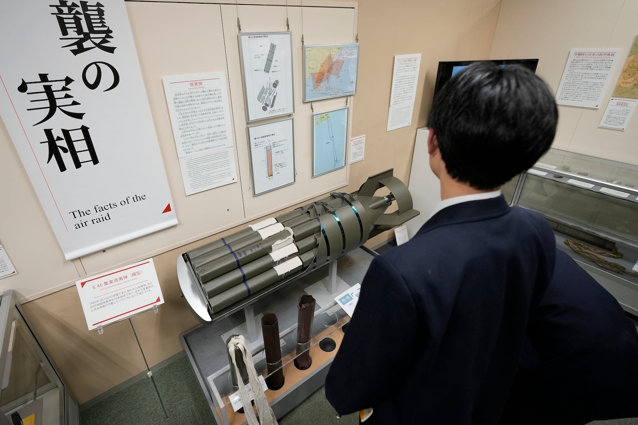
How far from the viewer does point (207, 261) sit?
136 cm

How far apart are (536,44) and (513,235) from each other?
259cm

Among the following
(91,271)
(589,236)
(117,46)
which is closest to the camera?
(117,46)

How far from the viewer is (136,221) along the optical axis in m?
1.45

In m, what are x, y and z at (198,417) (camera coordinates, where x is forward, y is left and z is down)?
(1.65, 0.62, 1.06)

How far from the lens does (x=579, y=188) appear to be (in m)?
2.42

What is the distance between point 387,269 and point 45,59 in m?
1.30

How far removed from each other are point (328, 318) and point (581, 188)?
6.72 ft

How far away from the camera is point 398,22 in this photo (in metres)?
1.97

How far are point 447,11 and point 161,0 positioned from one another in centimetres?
188

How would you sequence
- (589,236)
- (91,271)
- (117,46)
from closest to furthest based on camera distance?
1. (117,46)
2. (91,271)
3. (589,236)

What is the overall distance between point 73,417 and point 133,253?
0.85 m

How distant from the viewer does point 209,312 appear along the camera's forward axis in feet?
4.39

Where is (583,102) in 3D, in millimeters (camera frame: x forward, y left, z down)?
(2342, -1940, -806)

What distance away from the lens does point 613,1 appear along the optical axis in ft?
6.77

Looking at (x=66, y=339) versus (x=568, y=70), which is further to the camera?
(x=568, y=70)

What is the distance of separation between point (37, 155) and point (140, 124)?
14.1 inches

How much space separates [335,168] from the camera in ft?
6.91

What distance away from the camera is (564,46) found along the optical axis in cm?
233

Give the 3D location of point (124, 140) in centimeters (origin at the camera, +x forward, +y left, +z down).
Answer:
(130, 79, -29)

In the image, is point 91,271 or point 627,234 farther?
point 627,234

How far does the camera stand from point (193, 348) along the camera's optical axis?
173 centimetres

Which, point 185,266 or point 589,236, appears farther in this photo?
point 589,236
